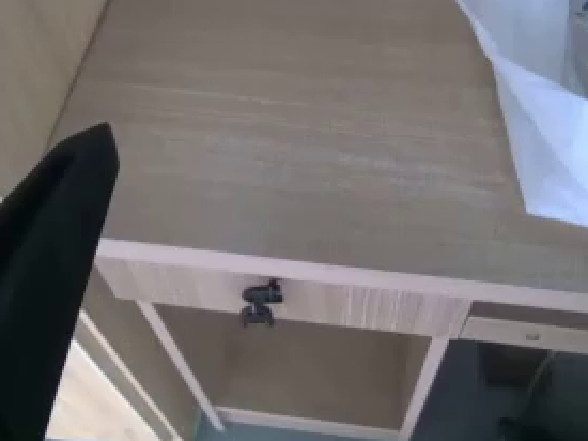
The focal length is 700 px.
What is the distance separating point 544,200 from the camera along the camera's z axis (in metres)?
0.431

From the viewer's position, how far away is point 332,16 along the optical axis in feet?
1.784

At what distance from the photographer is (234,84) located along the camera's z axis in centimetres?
51.2

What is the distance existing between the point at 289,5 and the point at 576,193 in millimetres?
266

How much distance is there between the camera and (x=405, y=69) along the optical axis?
51.4 cm

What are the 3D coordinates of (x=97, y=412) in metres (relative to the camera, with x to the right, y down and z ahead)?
(-0.225, 0.220, 0.838)

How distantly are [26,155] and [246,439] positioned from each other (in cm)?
69.8

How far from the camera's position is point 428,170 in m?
0.470

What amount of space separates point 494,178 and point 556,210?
0.171ft

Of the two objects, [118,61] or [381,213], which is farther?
[118,61]

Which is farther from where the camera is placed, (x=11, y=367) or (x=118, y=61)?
(x=118, y=61)

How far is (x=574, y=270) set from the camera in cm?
43.1

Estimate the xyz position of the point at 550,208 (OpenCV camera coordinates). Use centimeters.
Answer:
(15.7, -0.7, 43.0)

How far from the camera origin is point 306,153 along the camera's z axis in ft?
1.576

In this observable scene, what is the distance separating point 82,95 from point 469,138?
276 millimetres

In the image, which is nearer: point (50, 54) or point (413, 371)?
point (50, 54)

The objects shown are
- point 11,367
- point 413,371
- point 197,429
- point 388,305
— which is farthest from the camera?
point 197,429

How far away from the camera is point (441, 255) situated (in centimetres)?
43.9

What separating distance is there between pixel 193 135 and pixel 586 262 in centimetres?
27.0

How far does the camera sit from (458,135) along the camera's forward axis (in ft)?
1.587

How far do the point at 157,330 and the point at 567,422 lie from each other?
660mm

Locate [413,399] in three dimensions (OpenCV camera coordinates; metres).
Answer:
(0.130, 0.194, 0.779)

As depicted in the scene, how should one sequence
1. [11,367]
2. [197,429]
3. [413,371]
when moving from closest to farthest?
[11,367] < [413,371] < [197,429]
